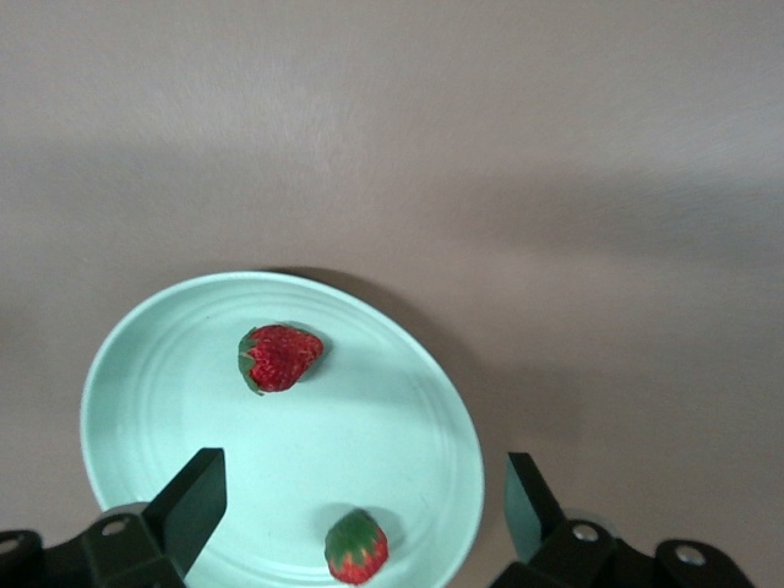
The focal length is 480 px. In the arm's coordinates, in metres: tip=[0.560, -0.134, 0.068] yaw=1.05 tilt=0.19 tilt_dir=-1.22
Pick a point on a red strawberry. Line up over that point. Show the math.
Red strawberry: pixel (276, 352)
Where the gripper would land: (391, 395)
Offset right in the picture ≈ -0.046 m
Offset up in the picture ≈ 0.029 m
Picture right, in the arm's axes = (cos(yaw), sin(yaw)) = (cos(1.05), sin(1.05)) = (0.498, 0.867)
Picture up, in the arm's axes = (-sin(yaw), cos(yaw)) = (-0.867, 0.498)
Move = offset right × picture right + offset up × picture up = -0.046 × (0.498, 0.867) + 0.029 × (-0.867, 0.498) = (-0.048, -0.025) m
New position = tip + move = (0.560, -0.134) + (-0.048, -0.025) = (0.512, -0.159) m
Distance to move = √((-0.048)² + (-0.025)²) = 0.054 m
Lined up to begin with (within 0.02 m)? 0.054 ≥ 0.02, so no
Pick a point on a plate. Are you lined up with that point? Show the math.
Plate: pixel (374, 434)
Where the gripper would land: (391, 395)
Offset right in the picture ≈ -0.009 m
Offset up in the picture ≈ -0.022 m
Picture right, in the arm's axes = (cos(yaw), sin(yaw)) = (cos(1.05), sin(1.05)) = (0.498, 0.867)
Picture up, in the arm's axes = (-sin(yaw), cos(yaw)) = (-0.867, 0.498)
Move = offset right × picture right + offset up × picture up = -0.009 × (0.498, 0.867) + (-0.022) × (-0.867, 0.498) = (0.015, -0.019) m
New position = tip + move = (0.560, -0.134) + (0.015, -0.019) = (0.575, -0.153) m
Distance to move = √(0.015² + (-0.019)²) = 0.024 m
Lined up (within 0.02 m)? 0.024 ≥ 0.02, so no
